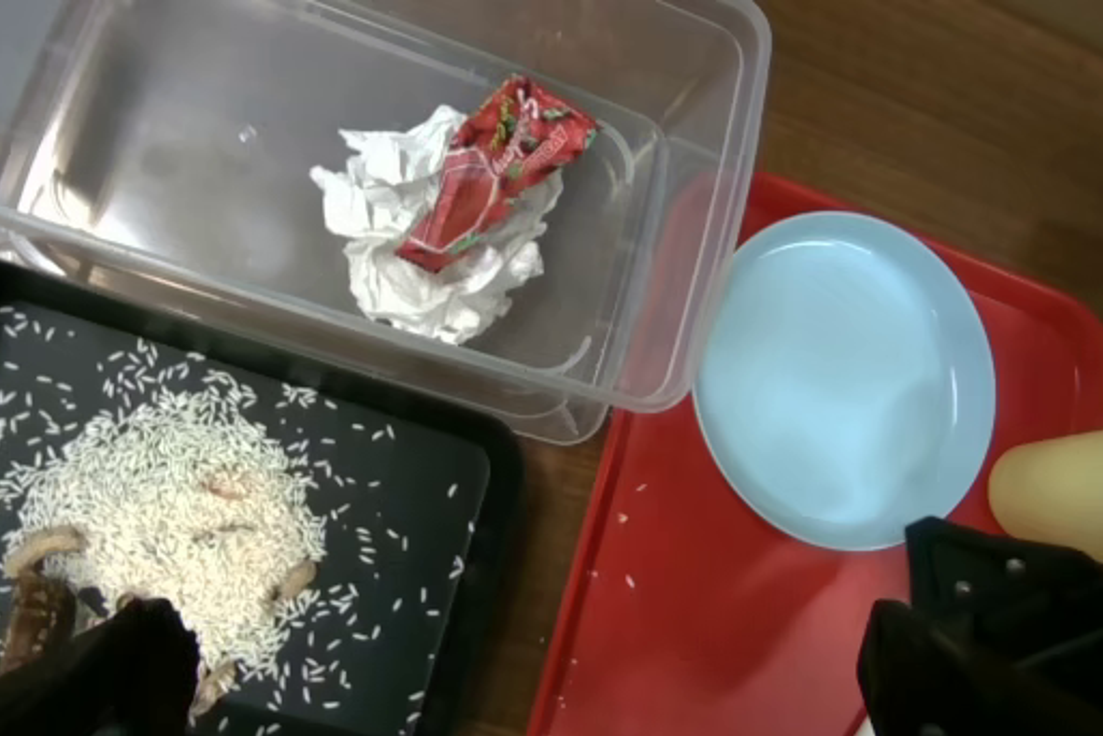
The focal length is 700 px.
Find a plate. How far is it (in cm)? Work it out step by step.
Position in the image: (843, 388)
Edges: (802, 538), (900, 229)
Span in the image = sqrt((900 - 802)^2 + (538 - 229)^2) = 324 px
Real span: about 18.5 cm
Depth = focal length * real span / span in the image = 700 * 18.5 / 324 = 40.0 cm
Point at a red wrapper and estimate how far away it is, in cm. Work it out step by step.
Position in the image: (529, 132)
Edges: (451, 140), (510, 203)
Span in the image = sqrt((510 - 451)^2 + (203 - 140)^2) = 86 px
Real span: about 4.1 cm
Depth = focal length * real span / span in the image = 700 * 4.1 / 86 = 33.4 cm
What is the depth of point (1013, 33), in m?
0.457
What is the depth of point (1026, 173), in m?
0.444
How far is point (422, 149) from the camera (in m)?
0.337
